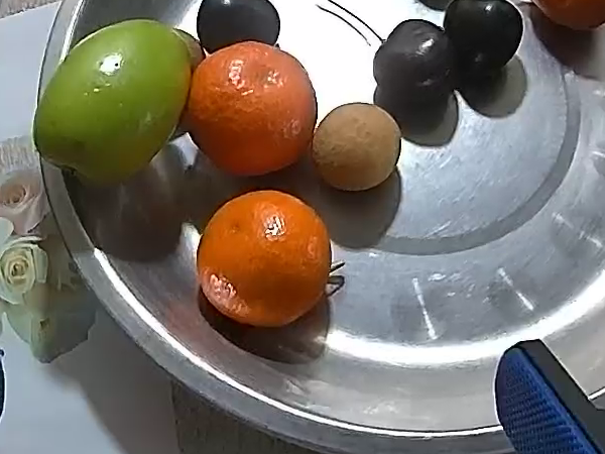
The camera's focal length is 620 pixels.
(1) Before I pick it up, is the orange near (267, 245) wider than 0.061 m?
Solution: nope
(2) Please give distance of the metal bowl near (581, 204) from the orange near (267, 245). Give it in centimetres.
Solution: 10.3 cm
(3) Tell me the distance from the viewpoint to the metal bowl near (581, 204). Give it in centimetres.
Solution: 17.6 cm
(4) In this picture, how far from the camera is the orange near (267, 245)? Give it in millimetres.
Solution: 157 mm
